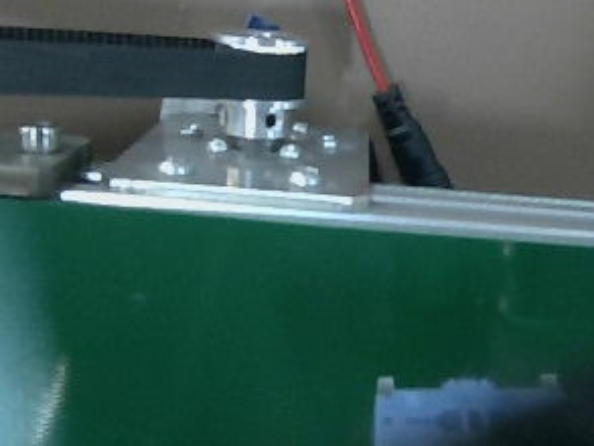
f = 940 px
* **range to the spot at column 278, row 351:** 183mm
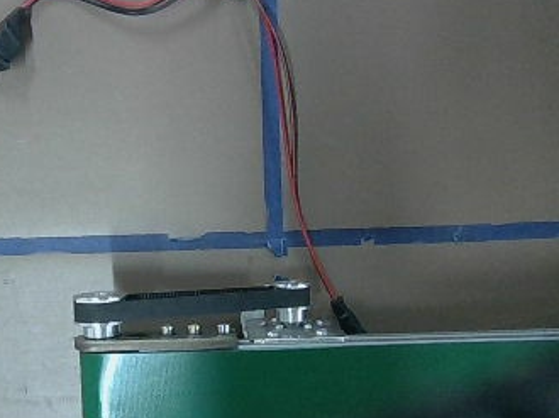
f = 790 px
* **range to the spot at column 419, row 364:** 399mm
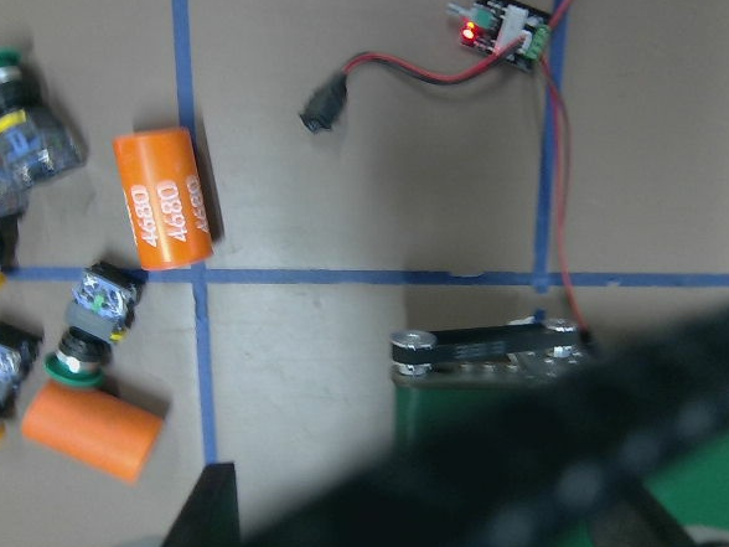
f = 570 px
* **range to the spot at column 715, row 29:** 371mm
